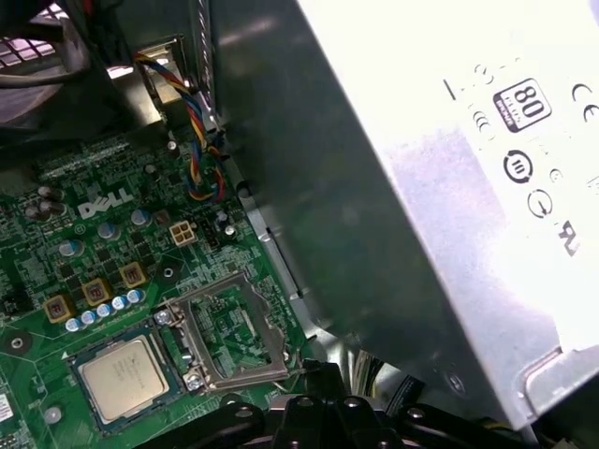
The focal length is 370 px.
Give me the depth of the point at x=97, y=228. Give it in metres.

0.188 m

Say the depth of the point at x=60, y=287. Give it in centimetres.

18.1 cm

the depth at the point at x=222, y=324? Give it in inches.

7.6 in

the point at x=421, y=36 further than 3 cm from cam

yes

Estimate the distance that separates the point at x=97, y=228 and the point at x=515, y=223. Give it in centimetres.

18.6 cm

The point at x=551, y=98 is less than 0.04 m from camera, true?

no

